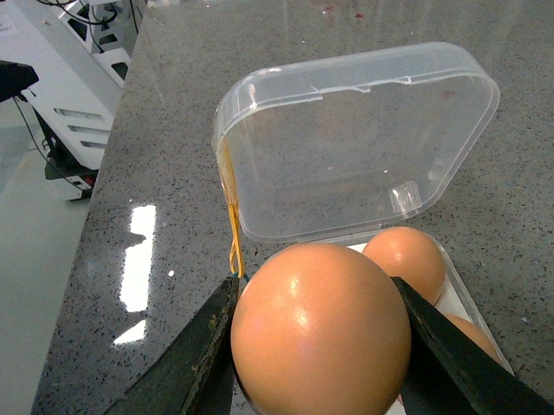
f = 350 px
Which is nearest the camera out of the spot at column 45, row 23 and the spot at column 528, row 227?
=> The spot at column 528, row 227, by the look of it.
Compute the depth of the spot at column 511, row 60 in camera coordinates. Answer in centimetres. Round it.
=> 36 centimeters from the camera.
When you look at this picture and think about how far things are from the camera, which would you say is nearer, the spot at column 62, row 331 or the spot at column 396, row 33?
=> The spot at column 62, row 331 is closer.
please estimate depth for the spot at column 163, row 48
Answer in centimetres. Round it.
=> Its depth is about 46 centimeters.
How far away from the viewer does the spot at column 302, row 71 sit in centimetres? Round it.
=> Around 11 centimeters.
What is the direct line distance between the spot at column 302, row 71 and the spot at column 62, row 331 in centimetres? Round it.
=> That's roughly 21 centimeters.
